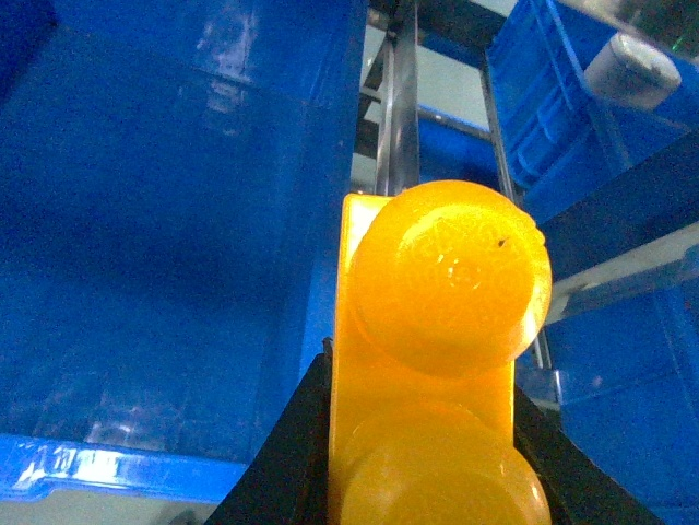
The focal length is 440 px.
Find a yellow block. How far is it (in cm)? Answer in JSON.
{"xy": [437, 329], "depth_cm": 5.9}
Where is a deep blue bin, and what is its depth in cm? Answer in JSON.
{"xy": [165, 242], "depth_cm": 40.3}
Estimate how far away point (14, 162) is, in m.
0.398
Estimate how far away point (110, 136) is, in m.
0.440
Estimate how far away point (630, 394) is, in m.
0.391
